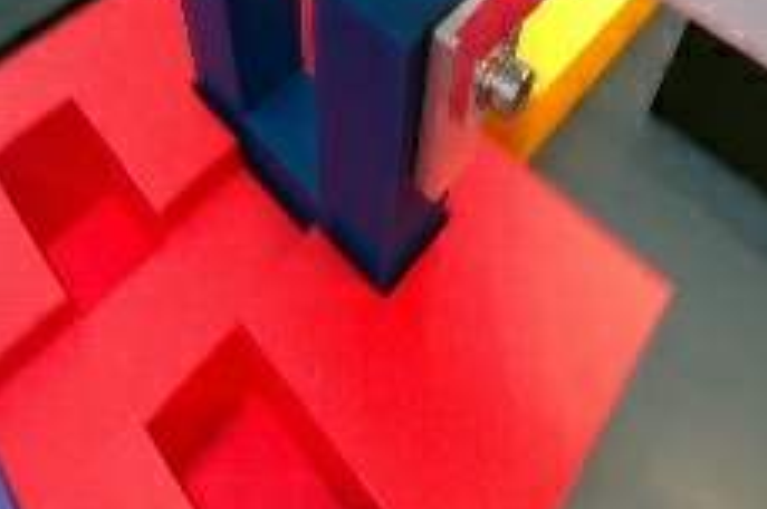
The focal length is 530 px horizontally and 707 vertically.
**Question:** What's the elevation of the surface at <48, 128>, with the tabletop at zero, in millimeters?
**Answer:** 45 mm

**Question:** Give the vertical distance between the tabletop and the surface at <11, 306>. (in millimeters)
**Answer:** 49 mm

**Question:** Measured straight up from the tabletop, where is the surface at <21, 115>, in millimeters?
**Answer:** 50 mm

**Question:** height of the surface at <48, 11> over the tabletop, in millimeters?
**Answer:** 0 mm

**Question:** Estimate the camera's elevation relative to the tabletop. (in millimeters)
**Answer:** 191 mm

